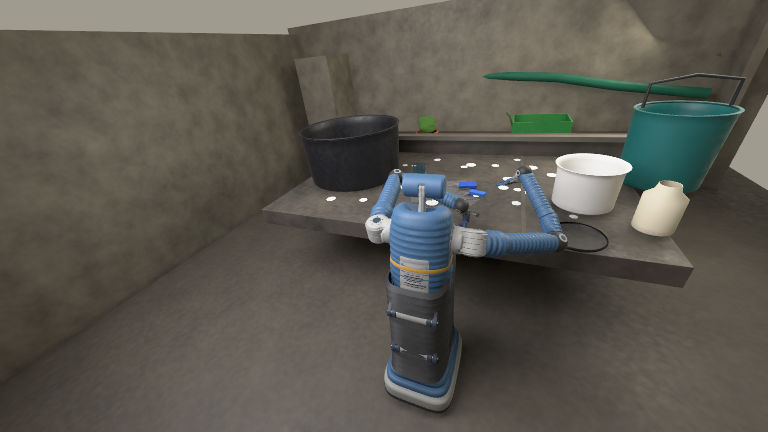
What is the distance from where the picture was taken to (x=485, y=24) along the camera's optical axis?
360.0cm

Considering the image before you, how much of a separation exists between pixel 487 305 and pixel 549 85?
305.7 centimetres

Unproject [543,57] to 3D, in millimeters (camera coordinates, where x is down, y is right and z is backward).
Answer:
(-1993, 2006, -3545)

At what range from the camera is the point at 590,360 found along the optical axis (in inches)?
73.83

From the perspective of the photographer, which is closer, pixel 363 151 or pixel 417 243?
pixel 417 243

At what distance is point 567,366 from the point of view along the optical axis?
185.6cm

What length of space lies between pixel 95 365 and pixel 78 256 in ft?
3.14

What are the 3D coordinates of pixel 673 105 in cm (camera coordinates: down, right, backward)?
(-85.4, 223.8, -217.9)

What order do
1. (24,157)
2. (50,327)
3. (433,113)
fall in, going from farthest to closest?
(433,113)
(50,327)
(24,157)

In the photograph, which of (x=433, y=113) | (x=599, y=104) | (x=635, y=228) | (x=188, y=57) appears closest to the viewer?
(x=635, y=228)

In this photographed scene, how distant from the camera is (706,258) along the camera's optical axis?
2.57m

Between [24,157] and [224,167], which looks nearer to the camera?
[24,157]

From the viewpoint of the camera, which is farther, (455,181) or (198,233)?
(198,233)

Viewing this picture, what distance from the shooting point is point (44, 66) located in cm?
217.9

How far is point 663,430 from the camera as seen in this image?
151.6 centimetres

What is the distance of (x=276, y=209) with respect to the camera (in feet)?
8.16

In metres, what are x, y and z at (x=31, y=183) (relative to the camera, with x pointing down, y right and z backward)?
(-0.252, -2.732, -2.184)

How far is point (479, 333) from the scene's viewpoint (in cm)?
213.0

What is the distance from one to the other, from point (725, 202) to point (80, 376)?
6.56 meters

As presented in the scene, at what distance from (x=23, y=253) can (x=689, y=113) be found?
5225mm

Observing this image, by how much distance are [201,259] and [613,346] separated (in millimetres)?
4015

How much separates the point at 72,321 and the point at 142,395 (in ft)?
4.03

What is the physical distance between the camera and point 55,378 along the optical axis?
2.15m
